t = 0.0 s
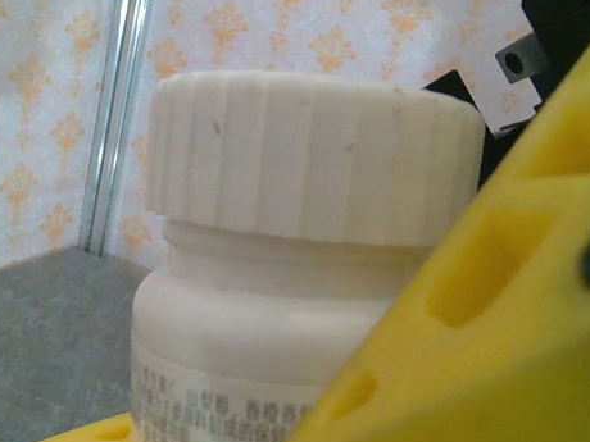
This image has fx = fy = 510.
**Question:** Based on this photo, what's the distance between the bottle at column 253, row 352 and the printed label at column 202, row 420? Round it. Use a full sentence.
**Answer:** Taking depth into account, the bottle at column 253, row 352 and the printed label at column 202, row 420 are 1 centimeter apart.

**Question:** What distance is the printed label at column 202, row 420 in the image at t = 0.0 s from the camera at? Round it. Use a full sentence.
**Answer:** Looking through the camera, the printed label at column 202, row 420 in the image at t = 0.0 s is about 5 centimeters away.

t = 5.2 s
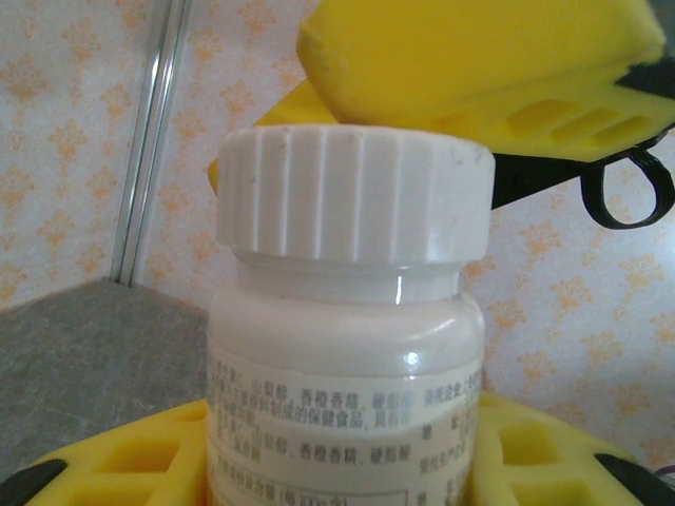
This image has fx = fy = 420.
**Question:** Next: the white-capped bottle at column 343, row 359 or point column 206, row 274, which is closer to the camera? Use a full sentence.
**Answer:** Of point column 206, row 274 and the white-capped bottle at column 343, row 359, the one nearer the lens is the white-capped bottle at column 343, row 359.

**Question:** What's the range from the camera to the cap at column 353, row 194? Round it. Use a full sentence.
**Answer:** The depth at the cap at column 353, row 194 is 5 centimeters.

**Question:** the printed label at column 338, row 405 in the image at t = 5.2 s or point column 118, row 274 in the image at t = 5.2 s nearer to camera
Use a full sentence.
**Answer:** Of the printed label at column 338, row 405 in the image at t = 5.2 s and point column 118, row 274 in the image at t = 5.2 s, nearest the camera position is the printed label at column 338, row 405 in the image at t = 5.2 s.

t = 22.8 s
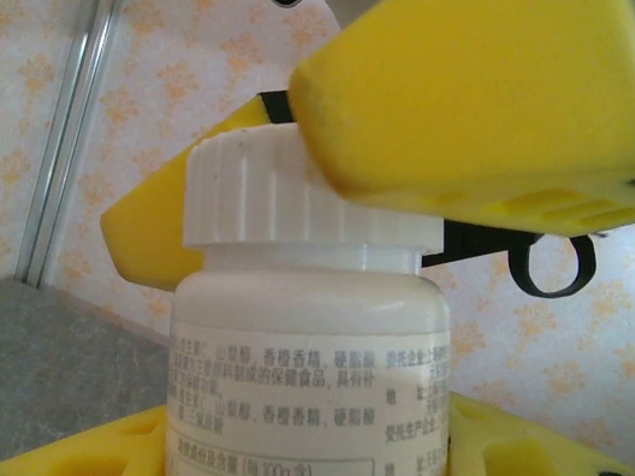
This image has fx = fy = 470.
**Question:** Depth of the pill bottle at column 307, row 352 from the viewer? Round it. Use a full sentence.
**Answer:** The pill bottle at column 307, row 352 is at a depth of 6 centimeters.

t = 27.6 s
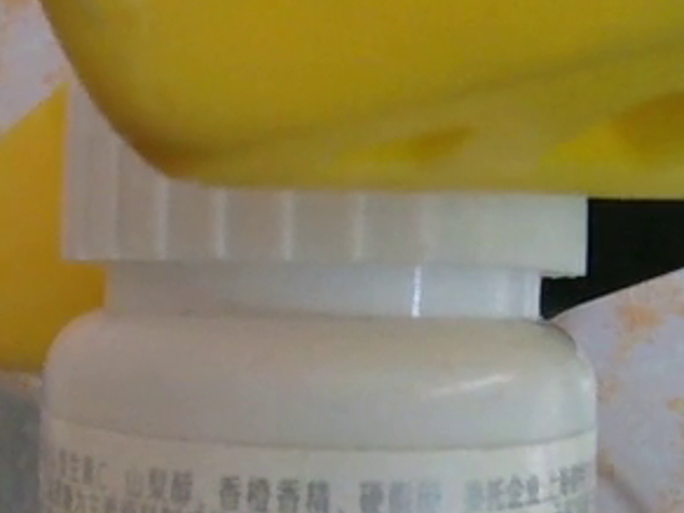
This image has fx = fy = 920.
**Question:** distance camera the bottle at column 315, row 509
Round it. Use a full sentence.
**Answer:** The distance from the camera to the bottle at column 315, row 509 is 6 centimeters.

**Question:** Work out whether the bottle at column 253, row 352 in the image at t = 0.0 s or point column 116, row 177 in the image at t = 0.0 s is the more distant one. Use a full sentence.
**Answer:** Of the bottle at column 253, row 352 in the image at t = 0.0 s and point column 116, row 177 in the image at t = 0.0 s, the more distant from the viewpoint is point column 116, row 177 in the image at t = 0.0 s.

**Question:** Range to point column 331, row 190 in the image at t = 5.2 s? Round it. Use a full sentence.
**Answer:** Measured from the camera, point column 331, row 190 in the image at t = 5.2 s is 5 centimeters away.

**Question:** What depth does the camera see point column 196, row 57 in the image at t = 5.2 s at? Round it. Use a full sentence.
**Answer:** The distance between the lens and point column 196, row 57 in the image at t = 5.2 s is 64 centimeters.

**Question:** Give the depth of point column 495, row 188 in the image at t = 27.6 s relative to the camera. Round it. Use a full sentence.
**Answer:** From where the picture was taken, point column 495, row 188 in the image at t = 27.6 s is about 6 centimeters away.

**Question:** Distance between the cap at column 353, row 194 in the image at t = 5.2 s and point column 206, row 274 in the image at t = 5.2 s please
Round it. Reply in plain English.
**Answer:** Straight-line distance, the cap at column 353, row 194 in the image at t = 5.2 s to point column 206, row 274 in the image at t = 5.2 s: 70 centimeters.

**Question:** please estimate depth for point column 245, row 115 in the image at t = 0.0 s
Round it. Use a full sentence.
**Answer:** The distance between the lens and point column 245, row 115 in the image at t = 0.0 s is 5 centimeters.

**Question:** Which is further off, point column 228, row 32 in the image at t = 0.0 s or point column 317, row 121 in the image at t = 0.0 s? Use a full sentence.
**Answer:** Of point column 228, row 32 in the image at t = 0.0 s and point column 317, row 121 in the image at t = 0.0 s, the one sitting further away is point column 228, row 32 in the image at t = 0.0 s.

